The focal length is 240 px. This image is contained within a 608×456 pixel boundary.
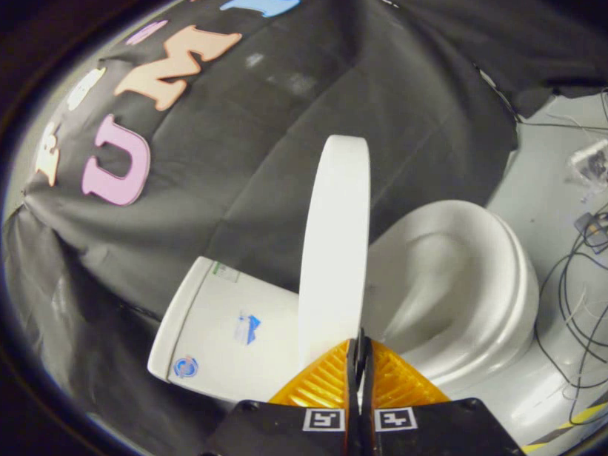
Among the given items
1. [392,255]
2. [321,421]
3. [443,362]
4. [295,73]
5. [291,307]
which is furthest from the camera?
[295,73]

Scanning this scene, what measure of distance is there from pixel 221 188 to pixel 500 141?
940mm

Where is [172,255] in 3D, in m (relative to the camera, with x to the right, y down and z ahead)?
(-0.445, 0.087, 0.719)

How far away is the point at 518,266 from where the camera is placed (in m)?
0.170

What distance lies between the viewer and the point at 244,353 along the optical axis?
38.2cm

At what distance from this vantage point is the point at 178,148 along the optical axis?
62.3 centimetres

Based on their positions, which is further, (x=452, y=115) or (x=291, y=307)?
(x=452, y=115)

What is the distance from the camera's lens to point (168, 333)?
340 mm

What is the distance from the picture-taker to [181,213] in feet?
2.267

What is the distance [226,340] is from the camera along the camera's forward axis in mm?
391

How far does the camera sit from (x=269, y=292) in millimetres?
542

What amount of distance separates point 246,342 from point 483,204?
0.828 m

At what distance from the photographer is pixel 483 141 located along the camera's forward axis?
1.972ft

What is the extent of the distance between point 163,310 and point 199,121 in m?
0.724

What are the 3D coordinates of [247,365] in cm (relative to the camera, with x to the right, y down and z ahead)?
(-11.8, 27.3, 36.4)

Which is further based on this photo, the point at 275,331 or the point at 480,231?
the point at 275,331

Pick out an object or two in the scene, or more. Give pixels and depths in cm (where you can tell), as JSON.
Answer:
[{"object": "tank", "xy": [221, 332], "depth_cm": 40.0}, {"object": "open seat", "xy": [461, 291]}, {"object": "floor", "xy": [543, 172], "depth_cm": 46.7}, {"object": "lid", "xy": [334, 246], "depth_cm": 13.2}]

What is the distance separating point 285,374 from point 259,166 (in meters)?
0.588
